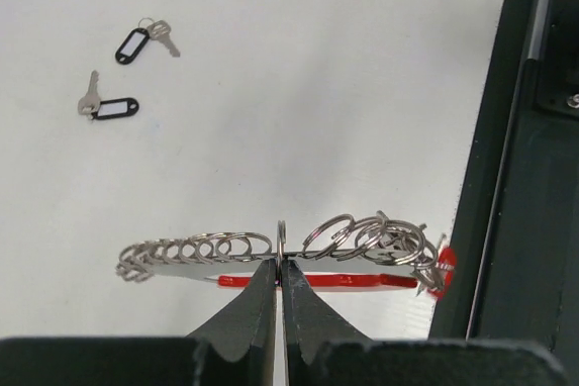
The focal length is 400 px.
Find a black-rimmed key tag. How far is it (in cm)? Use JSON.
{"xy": [137, 38], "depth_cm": 42.1}
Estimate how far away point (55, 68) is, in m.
0.414
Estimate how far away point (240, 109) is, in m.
0.398
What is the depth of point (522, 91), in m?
0.399
